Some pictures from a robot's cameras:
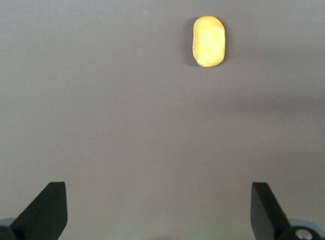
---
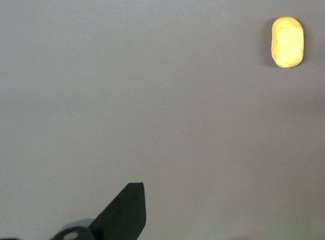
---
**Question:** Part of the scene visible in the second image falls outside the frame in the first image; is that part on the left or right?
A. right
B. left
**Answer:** B

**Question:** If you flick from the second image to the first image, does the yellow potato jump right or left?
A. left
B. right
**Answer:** A

